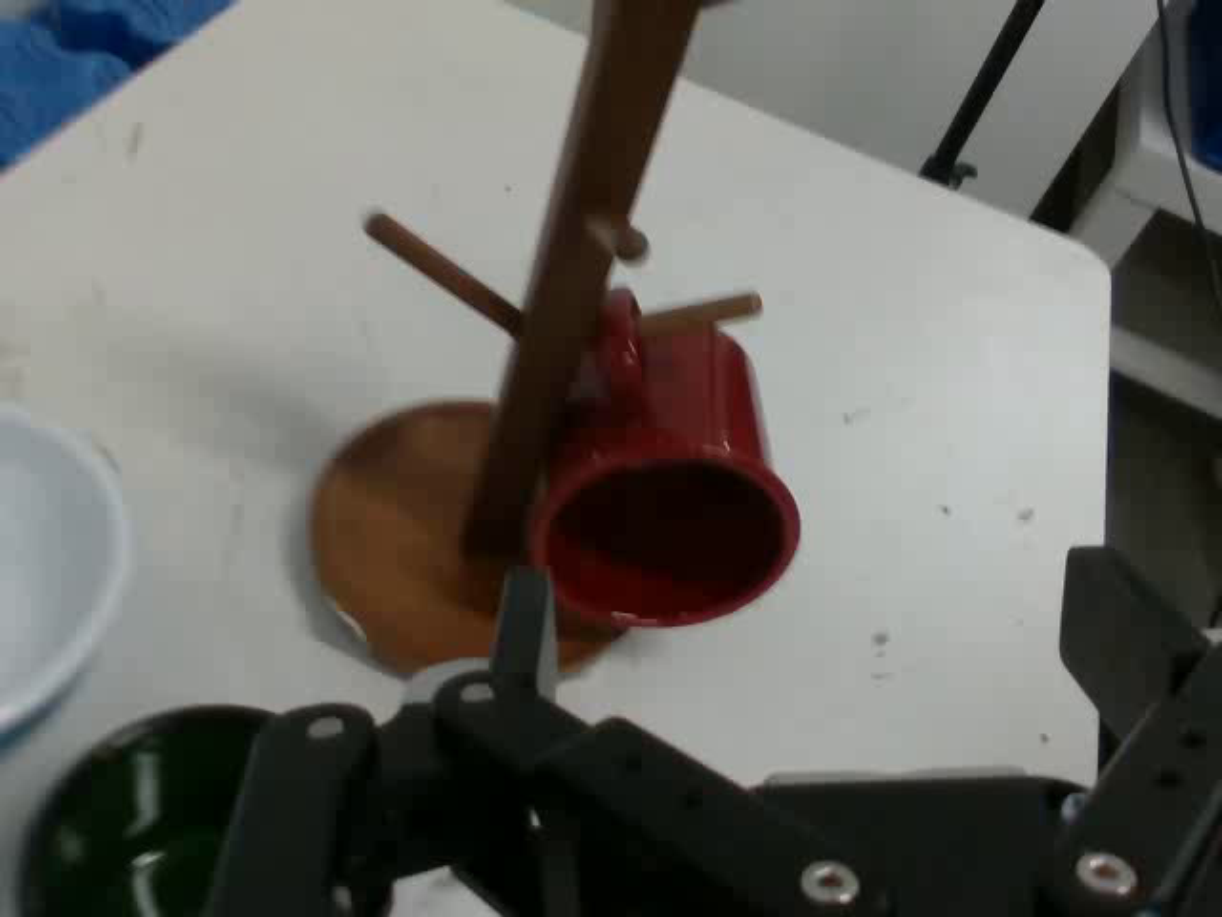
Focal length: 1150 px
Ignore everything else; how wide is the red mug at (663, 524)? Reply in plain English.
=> Width-wise, the red mug at (663, 524) comes in at 91 mm.
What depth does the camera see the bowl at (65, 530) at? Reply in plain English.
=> Along the camera's viewing axis, the bowl at (65, 530) is 430 mm out.
